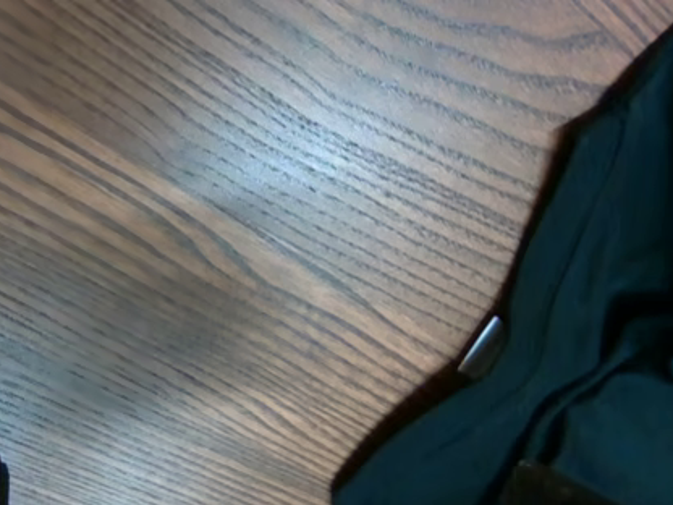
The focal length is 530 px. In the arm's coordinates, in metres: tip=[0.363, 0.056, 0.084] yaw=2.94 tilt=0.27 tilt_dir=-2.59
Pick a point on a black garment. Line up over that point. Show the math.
Black garment: pixel (662, 292)
Spot straight below the gripper: (205, 318)
Gap right in the picture ≈ 0.187 m
Gap up in the picture ≈ 0.002 m
Picture right, in the arm's axes = (cos(yaw), sin(yaw)) = (cos(2.94), sin(2.94)) = (-0.980, 0.200)
Picture up, in the arm's axes = (-sin(yaw), cos(yaw)) = (-0.200, -0.980)
Move = gap right · picture right + gap up · picture up = 0.187 · (-0.980, 0.200) + 0.002 · (-0.200, -0.980) = (-0.184, 0.035) m
Target = tip + move = (0.363, 0.056) + (-0.184, 0.035) = (0.179, 0.091) m
Distance to move = √((-0.184)² + 0.035²) = 0.187 m
Lined up before the move (within 0.02 m)? 0.187 ≥ 0.02, so no
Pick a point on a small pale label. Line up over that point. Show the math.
Small pale label: pixel (479, 343)
Spot straight below the gripper: (205, 318)
Gap right in the picture ≈ 0.107 m
Gap up in the picture ≈ -0.017 m
Picture right, in the arm's axes = (cos(yaw), sin(yaw)) = (cos(2.94), sin(2.94)) = (-0.980, 0.200)
Picture up, in the arm's axes = (-sin(yaw), cos(yaw)) = (-0.200, -0.980)
Move = gap right · picture right + gap up · picture up = 0.107 · (-0.980, 0.200) + (-0.017) · (-0.200, -0.980) = (-0.101, 0.038) m
Target = tip + move = (0.363, 0.056) + (-0.101, 0.038) = (0.262, 0.094) m
Distance to move = √((-0.101)² + 0.038²) = 0.108 m
Lined up before the move (within 0.02 m)? 0.108 ≥ 0.02, so no
